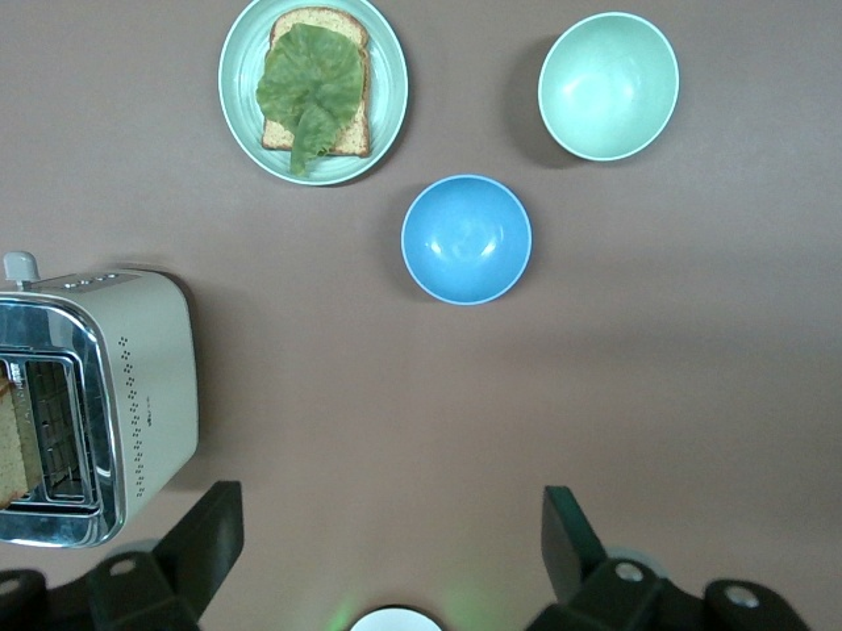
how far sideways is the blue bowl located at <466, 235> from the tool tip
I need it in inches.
right by 2.2
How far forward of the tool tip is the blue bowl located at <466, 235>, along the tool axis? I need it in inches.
16.5
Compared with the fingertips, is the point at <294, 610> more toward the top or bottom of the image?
bottom
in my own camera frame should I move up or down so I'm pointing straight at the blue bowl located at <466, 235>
up
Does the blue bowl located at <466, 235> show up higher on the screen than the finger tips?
yes
